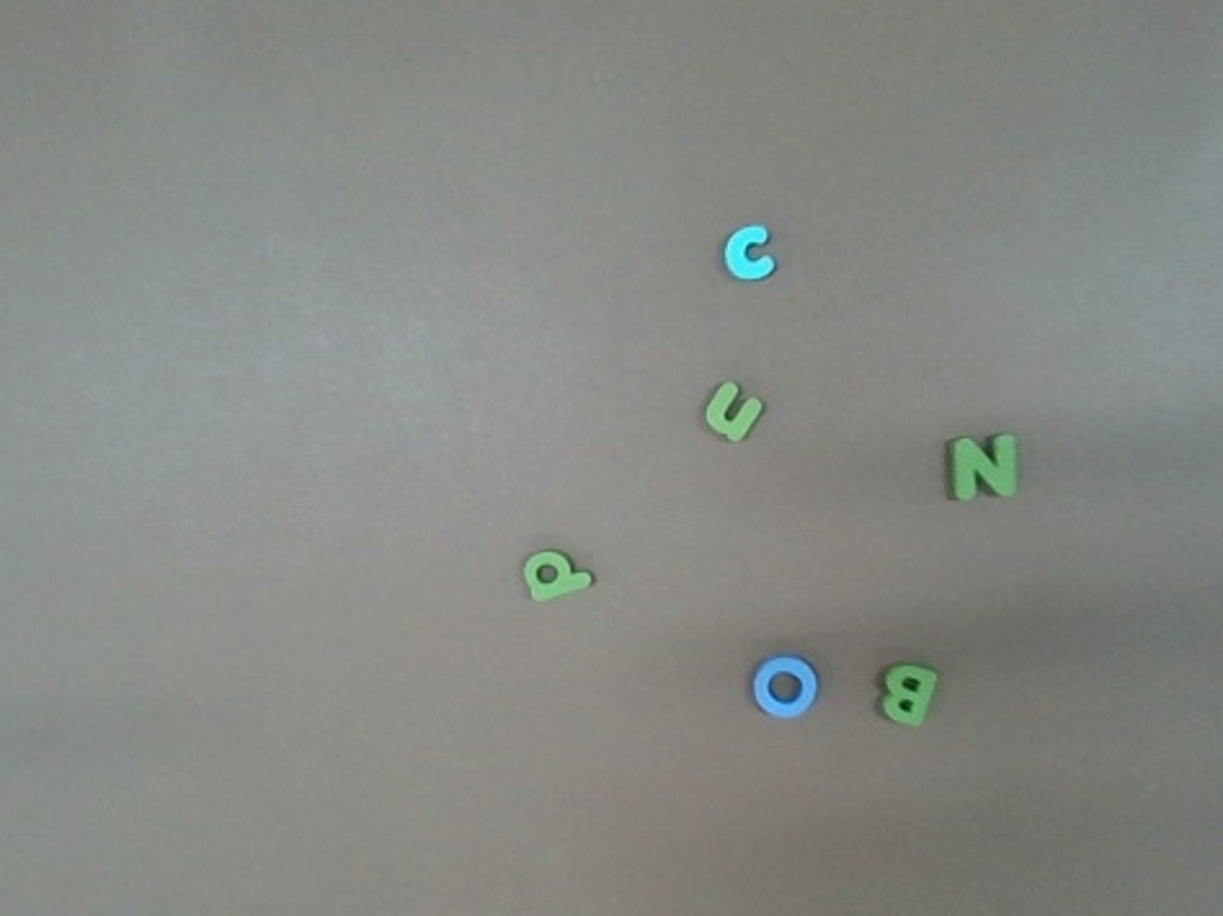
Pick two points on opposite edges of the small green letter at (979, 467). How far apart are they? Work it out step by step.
Physical size ~ 3.3 cm
Edge pixels: (950, 469), (1014, 465)
Size in the image = sqrt((1014 - 950)**2 + (469 - 465)**2) = 64 px
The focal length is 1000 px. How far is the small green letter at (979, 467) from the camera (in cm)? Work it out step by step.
Depth = focal length * physical size / size in the image = 1000 * 3.3 / 64 = 51.6 cm
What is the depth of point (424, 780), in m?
0.553
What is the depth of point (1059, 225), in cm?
49.3
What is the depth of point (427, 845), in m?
0.560
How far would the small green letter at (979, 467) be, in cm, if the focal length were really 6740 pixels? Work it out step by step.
Depth = focal length * physical size / size in the image = 6740 * 3.3 / 64 = 347.5 cm
